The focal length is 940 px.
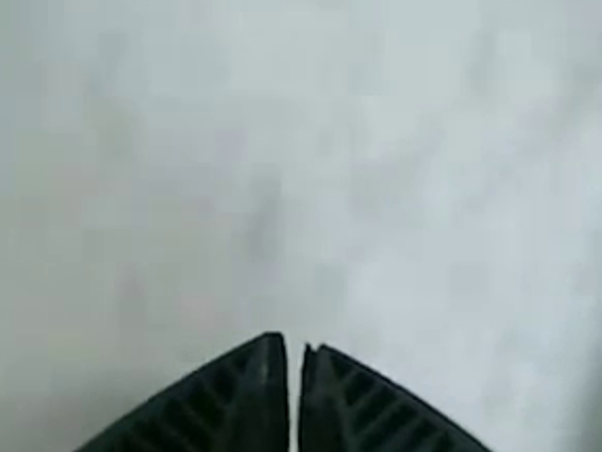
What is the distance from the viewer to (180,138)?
0.151 meters

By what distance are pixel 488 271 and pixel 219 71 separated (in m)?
0.055

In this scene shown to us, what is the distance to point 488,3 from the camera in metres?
0.161

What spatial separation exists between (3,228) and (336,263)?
0.052 meters

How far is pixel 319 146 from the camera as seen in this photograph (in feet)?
0.503

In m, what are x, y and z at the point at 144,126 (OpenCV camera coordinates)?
(-0.025, -0.016, 0.151)

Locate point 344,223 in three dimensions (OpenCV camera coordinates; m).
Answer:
(0.007, 0.000, 0.151)

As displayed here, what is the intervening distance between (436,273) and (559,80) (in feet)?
0.133

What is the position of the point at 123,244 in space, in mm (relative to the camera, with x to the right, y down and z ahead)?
(-28, 3, 148)

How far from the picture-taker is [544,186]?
156 mm

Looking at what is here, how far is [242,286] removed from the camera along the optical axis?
0.148 metres

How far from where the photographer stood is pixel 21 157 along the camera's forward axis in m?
0.150

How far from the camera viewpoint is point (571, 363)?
15.1cm

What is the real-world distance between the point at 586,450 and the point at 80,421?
7.9 cm

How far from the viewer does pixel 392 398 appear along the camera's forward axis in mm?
117

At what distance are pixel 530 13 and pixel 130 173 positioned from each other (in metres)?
0.073

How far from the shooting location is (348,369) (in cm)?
12.4

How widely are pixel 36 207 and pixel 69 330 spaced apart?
0.79 inches
